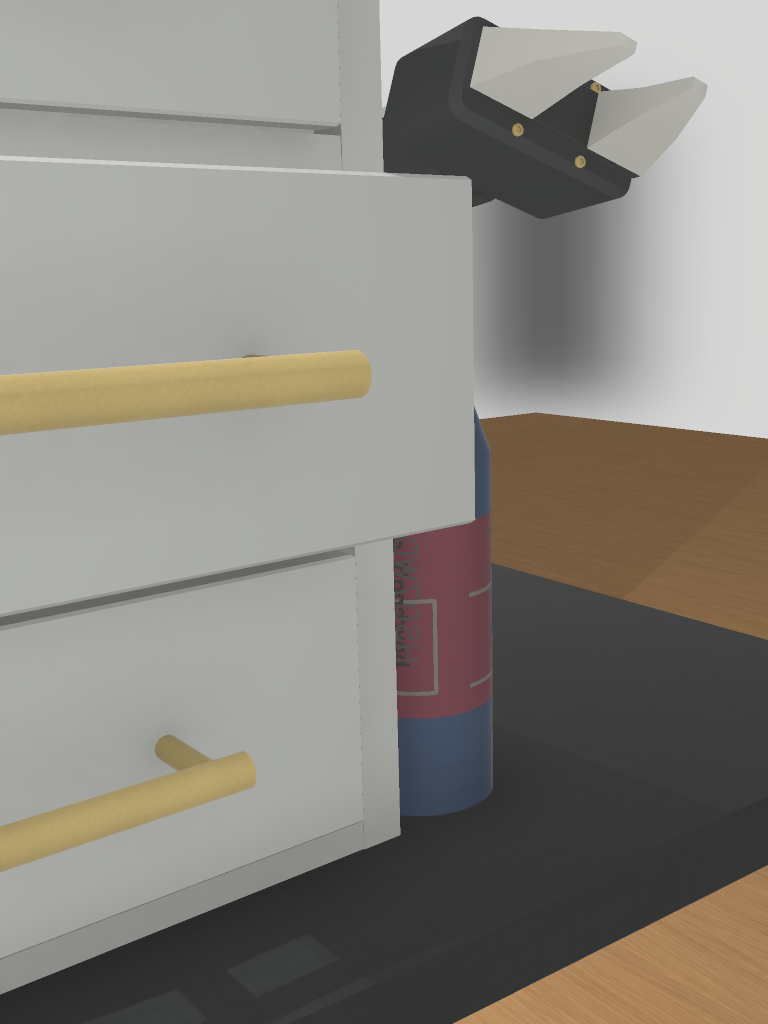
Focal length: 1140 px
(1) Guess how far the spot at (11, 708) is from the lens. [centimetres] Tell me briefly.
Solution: Around 31.3cm.
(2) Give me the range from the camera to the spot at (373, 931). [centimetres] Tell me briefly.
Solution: Approximately 36.3cm.
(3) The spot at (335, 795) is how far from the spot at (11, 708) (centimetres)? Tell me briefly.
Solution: ~12.2cm
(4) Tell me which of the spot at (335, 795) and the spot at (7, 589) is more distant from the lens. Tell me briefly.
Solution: It's the spot at (335, 795).
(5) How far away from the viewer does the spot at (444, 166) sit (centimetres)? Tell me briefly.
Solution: The depth is 50.1cm.
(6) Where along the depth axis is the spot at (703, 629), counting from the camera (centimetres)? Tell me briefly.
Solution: I'd estimate 66.1cm.
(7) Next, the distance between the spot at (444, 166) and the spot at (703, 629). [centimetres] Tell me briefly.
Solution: About 31.5cm.
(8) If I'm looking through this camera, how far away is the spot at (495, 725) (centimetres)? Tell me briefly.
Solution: 52.8cm from the camera.
